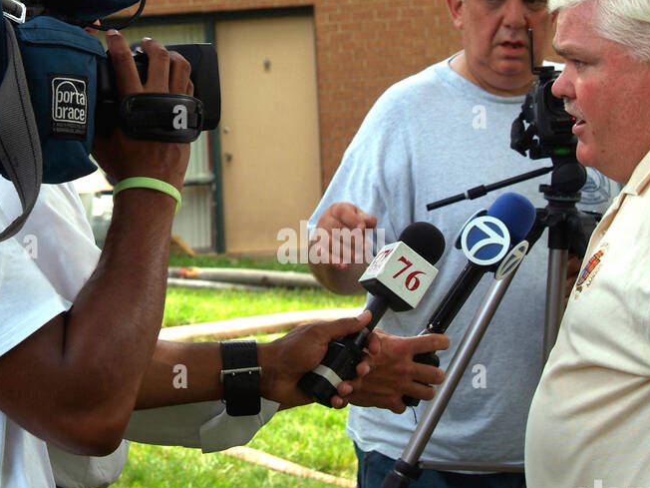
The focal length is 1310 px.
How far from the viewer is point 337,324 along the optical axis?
2.56m

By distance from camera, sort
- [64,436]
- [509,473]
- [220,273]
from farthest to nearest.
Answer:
[220,273] → [509,473] → [64,436]

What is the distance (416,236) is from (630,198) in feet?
1.46

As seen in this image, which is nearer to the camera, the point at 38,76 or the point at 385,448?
the point at 38,76

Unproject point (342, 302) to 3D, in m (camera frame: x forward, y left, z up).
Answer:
(10.46, -0.14, -0.47)

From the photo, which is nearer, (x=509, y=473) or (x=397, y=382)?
(x=397, y=382)

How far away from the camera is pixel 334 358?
8.24 ft

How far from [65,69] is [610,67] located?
112cm

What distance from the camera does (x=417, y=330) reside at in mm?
3440

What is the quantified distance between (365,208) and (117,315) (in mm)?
1783

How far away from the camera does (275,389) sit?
251cm

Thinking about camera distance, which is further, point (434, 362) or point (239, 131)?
point (239, 131)

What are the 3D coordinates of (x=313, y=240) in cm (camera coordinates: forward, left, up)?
(342, 3, 1)

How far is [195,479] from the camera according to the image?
5.95 meters

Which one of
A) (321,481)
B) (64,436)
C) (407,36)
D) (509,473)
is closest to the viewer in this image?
(64,436)

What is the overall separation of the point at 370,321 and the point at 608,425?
19.4 inches

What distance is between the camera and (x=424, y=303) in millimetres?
3493

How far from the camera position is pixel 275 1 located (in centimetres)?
1525

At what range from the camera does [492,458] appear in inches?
131

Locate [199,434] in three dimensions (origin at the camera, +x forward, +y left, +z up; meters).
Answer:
(2.56, 0.24, -0.37)

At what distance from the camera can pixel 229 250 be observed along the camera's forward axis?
51.8 ft

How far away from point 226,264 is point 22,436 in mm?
11840

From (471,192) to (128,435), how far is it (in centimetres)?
114
